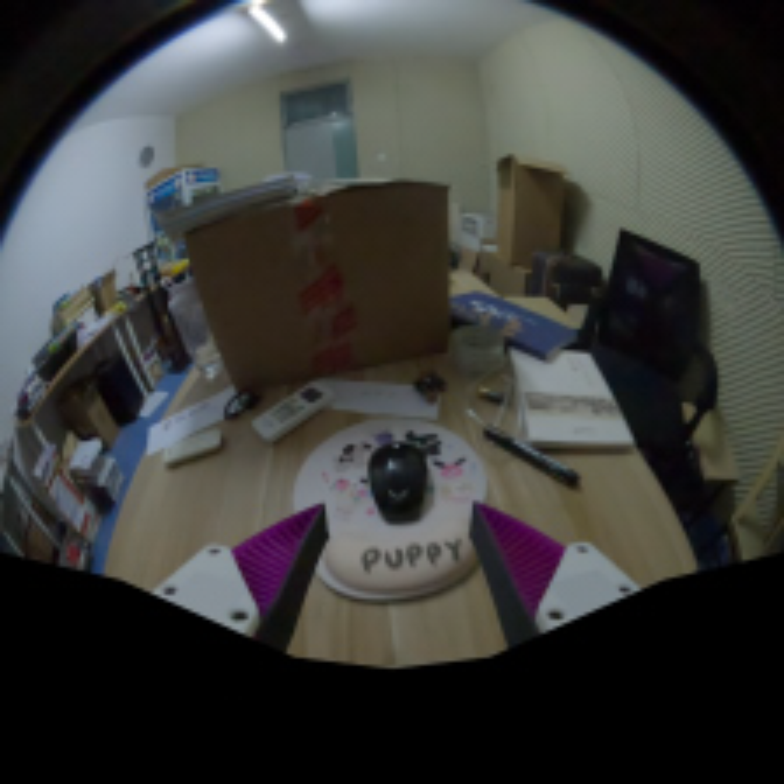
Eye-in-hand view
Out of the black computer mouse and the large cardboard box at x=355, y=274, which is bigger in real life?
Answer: large cardboard box
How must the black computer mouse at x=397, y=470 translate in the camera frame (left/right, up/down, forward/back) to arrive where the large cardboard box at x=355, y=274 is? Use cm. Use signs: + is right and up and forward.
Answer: -6.3, +26.8, +12.7
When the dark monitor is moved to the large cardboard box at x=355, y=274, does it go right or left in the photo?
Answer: left
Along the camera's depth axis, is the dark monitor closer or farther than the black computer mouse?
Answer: farther
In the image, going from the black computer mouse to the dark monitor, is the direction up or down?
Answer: up
